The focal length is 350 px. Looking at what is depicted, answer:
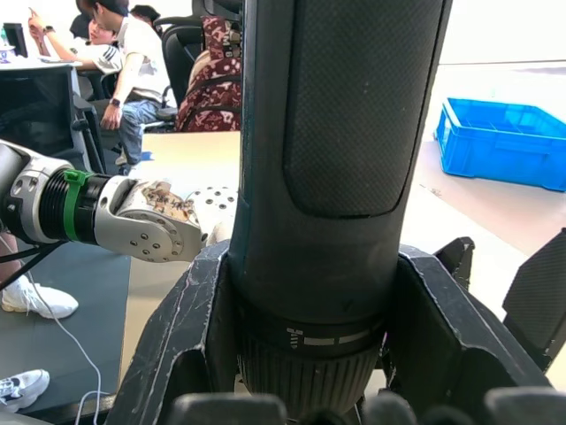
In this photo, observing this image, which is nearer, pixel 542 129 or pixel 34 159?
pixel 34 159

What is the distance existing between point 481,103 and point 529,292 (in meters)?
0.712

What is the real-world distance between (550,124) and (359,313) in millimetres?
759

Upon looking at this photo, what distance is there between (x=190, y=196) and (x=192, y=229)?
3.1 centimetres

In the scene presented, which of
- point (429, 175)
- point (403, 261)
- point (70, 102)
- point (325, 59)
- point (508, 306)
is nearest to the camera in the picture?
point (325, 59)

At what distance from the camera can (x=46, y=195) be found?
243 mm

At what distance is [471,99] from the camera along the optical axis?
723 mm

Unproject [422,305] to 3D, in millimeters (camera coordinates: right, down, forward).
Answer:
(27, 18, 66)

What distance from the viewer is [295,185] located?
6.0 centimetres

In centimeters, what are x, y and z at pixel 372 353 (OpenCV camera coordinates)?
(2.1, 3.3, 8.0)

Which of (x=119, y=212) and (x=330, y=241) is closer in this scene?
(x=330, y=241)

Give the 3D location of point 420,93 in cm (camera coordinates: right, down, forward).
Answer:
(2.3, -1.9, 5.8)

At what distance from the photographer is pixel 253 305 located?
7.4 cm

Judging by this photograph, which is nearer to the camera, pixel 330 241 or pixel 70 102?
pixel 330 241

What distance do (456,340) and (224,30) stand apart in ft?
3.014

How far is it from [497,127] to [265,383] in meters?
0.822

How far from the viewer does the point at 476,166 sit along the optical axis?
0.535 m

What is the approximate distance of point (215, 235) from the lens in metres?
0.255

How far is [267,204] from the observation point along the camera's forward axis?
0.207 ft

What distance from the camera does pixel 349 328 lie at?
0.072m

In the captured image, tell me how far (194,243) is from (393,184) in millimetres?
218

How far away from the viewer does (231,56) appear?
0.844 m

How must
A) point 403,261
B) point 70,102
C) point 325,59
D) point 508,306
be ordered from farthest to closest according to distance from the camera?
point 70,102 > point 508,306 > point 403,261 > point 325,59
